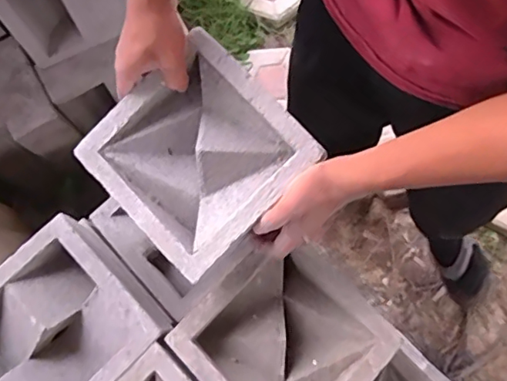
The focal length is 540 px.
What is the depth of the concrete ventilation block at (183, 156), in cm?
60.4
